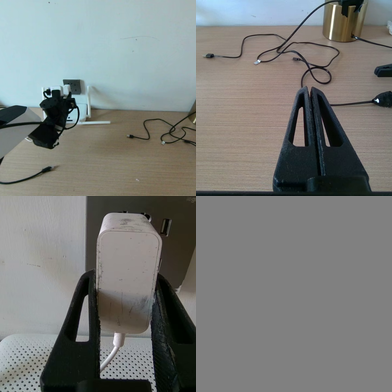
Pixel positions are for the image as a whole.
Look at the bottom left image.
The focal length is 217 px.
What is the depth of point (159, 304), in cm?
10.0
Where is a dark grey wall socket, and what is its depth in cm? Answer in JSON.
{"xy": [183, 241], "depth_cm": 17.6}
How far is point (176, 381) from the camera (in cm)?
6.8
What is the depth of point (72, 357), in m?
0.076
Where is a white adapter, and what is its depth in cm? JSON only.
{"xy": [128, 271], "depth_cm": 10.5}
